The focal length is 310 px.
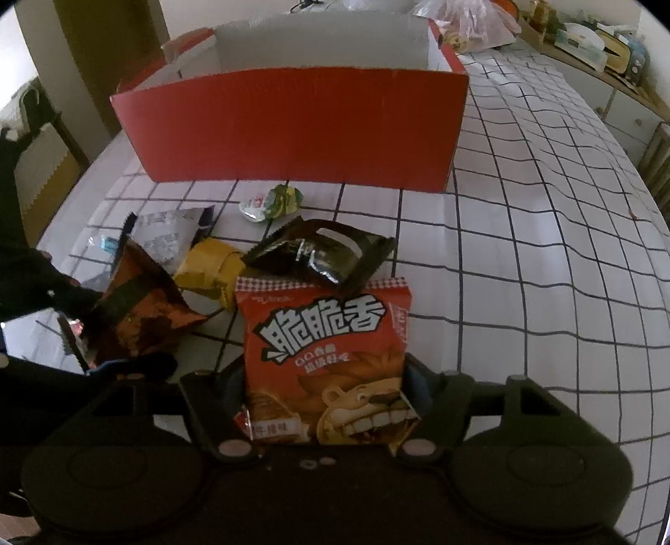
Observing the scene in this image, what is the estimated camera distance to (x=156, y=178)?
0.266m

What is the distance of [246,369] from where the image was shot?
0.395 feet

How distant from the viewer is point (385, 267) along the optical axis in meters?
0.203

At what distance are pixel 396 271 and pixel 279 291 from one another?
89mm

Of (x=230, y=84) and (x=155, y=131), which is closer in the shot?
(x=230, y=84)

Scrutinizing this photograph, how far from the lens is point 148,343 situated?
0.145 m

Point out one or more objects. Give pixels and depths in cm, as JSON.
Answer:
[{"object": "red snack bag", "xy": [327, 336], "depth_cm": 13.1}]

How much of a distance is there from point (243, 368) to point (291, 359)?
0.020 meters

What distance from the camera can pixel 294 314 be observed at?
13.7 cm

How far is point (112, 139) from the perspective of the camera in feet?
5.503

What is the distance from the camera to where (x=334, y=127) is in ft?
0.638

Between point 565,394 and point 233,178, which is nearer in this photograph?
point 565,394

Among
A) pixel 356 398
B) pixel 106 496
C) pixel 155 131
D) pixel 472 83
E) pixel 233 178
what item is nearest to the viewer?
pixel 106 496

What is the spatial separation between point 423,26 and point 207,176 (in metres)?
0.294

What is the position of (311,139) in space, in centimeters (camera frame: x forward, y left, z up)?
(20.8, 1.2, 10.5)

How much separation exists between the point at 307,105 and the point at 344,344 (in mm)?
153

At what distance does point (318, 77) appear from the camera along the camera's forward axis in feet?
0.522

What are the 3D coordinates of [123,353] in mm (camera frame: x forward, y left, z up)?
(135, 107, -36)
